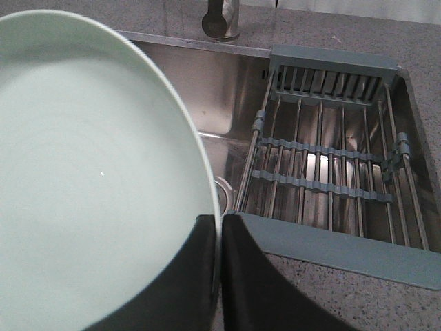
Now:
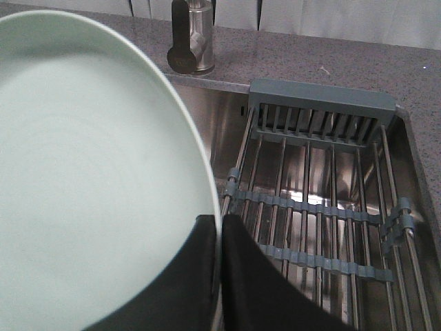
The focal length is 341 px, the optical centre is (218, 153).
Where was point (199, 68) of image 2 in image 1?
[226, 36]
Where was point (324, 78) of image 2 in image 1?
[335, 45]
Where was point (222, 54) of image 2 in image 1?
[245, 26]
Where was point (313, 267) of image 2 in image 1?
[326, 191]
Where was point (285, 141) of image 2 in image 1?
[301, 101]
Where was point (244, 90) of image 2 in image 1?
[266, 54]
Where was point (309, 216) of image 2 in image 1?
[322, 156]
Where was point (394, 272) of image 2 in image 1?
[393, 194]
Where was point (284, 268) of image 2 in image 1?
[301, 192]
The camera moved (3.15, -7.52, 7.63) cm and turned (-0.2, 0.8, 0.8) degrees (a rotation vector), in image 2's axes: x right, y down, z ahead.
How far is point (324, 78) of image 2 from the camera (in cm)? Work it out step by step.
Match in image 1: (335, 45)
Lens distortion: small
With the camera's turn undone = (335, 45) rotated by (0.2, -0.8, -0.8) degrees = (328, 43)
Shift in y = 43 - 78 = -35 px
Pixels from centre = 43 - 153 = -110 px
Depth = (focal length × move down - pixels from centre × move ahead) / shift = (341 × (-7.52) - (-110) × 7.63) / (-35) = (-2564.32 - (-839.3)) / (-35) = -1725.02 / (-35) = 49.3 cm
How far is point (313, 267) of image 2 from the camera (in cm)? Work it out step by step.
Match in image 1: (326, 191)
Lens distortion: small
With the camera's turn undone = (326, 191) rotated by (0.2, -0.8, -0.8) degrees = (321, 188)
Shift in y = 188 - 267 = -79 px
Pixels from centre = 188 - 153 = 35 px
Depth = (focal length × move down - pixels from centre × move ahead) / shift = (341 × (-7.52) - 35 × 7.63) / (-79) = (-2564.32 - 267.05) / (-79) = -2831.37 / (-79) = 35.8 cm
